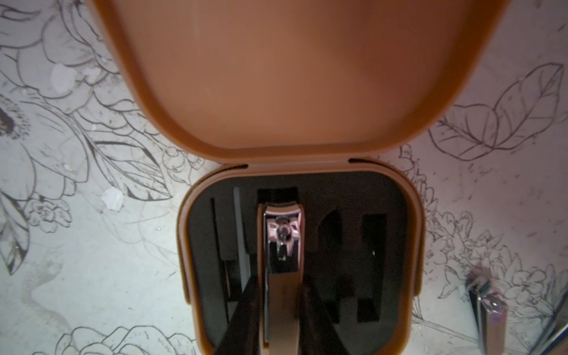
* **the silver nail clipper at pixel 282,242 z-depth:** 3.1 inches
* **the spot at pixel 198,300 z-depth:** 3.7 inches
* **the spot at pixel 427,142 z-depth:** 3.9 inches
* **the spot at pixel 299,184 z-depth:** 3.3 inches
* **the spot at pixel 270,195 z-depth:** 3.4 inches
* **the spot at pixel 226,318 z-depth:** 3.8 inches
